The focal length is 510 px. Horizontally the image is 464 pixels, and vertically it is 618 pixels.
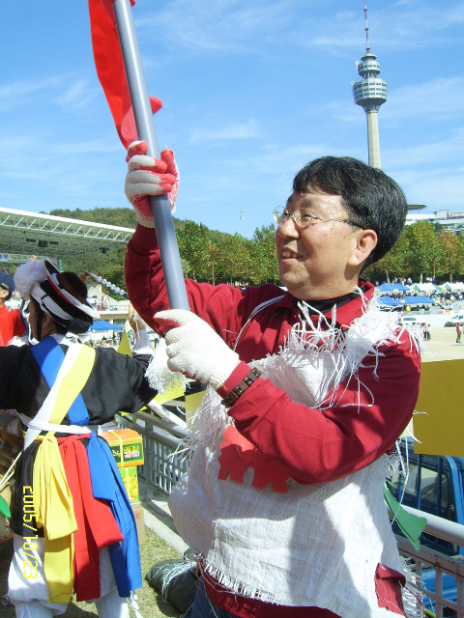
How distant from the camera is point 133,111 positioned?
1.38 m

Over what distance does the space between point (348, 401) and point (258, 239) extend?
5309 centimetres

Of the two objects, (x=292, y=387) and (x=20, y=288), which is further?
(x=20, y=288)

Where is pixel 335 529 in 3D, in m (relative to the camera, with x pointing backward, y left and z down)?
(-1.26, -0.26, 0.54)

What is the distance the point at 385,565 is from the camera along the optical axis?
1.36 metres

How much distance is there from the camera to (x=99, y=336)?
1126 inches

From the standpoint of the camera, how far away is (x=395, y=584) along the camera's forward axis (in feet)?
4.48

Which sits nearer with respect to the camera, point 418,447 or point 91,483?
point 418,447

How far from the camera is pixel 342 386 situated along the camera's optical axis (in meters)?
1.27

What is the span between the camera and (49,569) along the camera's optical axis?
2.52 meters

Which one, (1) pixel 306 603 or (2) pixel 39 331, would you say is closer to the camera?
(1) pixel 306 603

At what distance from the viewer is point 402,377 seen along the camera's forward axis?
1277 millimetres

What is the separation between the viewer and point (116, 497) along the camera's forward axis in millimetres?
2686

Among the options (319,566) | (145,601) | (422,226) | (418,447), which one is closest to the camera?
(319,566)

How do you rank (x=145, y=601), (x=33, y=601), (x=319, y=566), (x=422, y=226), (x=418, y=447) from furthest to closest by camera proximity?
(x=422, y=226), (x=145, y=601), (x=33, y=601), (x=418, y=447), (x=319, y=566)

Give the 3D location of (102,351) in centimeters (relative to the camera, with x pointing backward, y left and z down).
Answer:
(-290, 73, 24)

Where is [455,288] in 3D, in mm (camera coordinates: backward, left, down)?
(-51719, -22639, -2102)

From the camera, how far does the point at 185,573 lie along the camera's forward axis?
327 centimetres

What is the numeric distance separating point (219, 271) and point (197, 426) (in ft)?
173

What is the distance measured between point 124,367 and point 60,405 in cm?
41

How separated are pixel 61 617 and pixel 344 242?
3052 millimetres

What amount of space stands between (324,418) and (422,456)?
2.90m

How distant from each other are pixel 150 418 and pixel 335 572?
11.3 ft
